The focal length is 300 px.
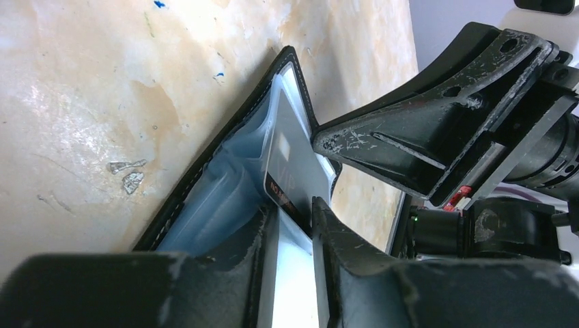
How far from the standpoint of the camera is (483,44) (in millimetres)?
163

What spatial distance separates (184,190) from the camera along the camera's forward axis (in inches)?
4.46

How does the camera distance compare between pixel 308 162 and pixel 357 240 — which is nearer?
pixel 357 240

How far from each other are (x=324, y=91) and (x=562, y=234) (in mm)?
293

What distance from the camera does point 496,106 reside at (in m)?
0.15

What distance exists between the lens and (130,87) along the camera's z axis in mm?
97

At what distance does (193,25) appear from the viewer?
117 mm

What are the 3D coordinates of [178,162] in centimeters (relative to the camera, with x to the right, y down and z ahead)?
(-4.4, 0.0, 11.3)

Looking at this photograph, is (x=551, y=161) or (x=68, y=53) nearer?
(x=68, y=53)

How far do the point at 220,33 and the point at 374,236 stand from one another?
9.95 inches

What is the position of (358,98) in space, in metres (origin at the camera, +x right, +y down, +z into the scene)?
(0.057, -0.058, 0.264)

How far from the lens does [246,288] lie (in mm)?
70

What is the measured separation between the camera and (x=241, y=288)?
0.06 meters

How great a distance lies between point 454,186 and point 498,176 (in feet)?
0.08

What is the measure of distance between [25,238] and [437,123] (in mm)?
186

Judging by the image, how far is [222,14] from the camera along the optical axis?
0.13 m

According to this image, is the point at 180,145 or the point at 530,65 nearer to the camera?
the point at 180,145
